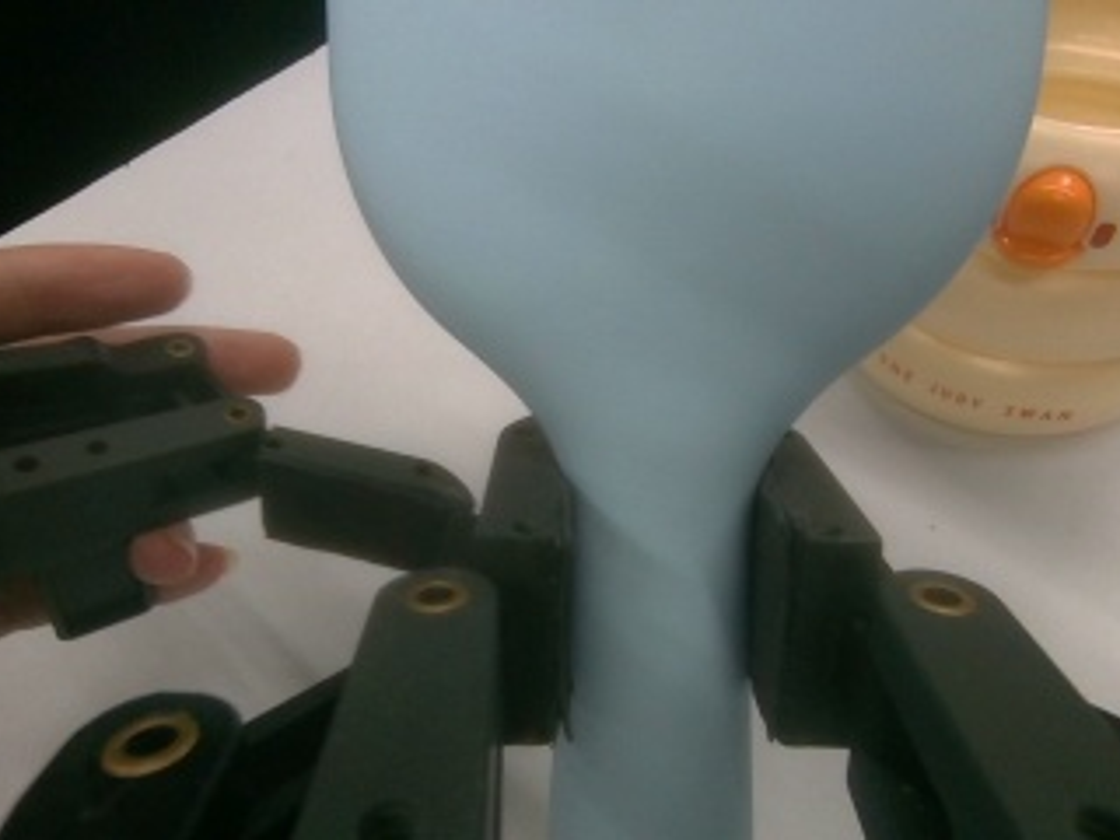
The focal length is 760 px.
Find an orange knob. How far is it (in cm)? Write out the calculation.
Position in the image: (1044, 222)
Edges: (1044, 169), (1044, 267)
Size in pixels = 267 - 169 = 98 px
Actual size ~ 2.1 cm
Distance = focal length * actual size / size in pixels = 760 * 2.1 / 98 = 16.3 cm
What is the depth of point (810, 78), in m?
0.067
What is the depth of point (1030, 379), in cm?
20.0
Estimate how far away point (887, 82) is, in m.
0.068
